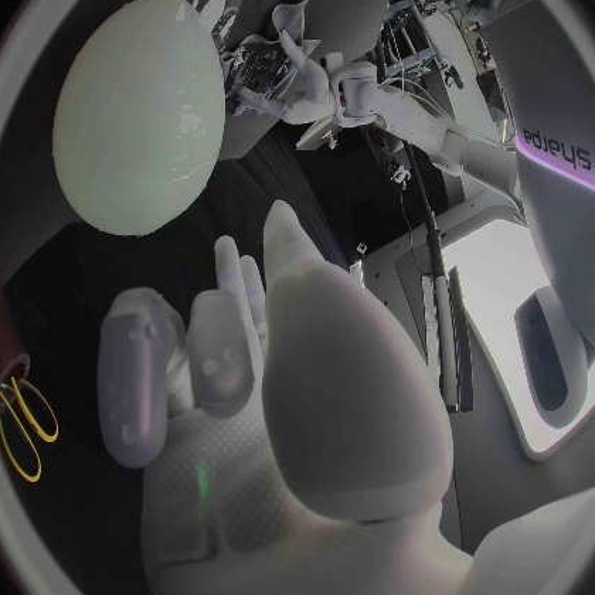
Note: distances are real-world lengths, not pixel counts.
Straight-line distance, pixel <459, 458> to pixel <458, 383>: 0.96 metres.
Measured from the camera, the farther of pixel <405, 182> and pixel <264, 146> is pixel <405, 182>.
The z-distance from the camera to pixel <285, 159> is 2.18 metres.
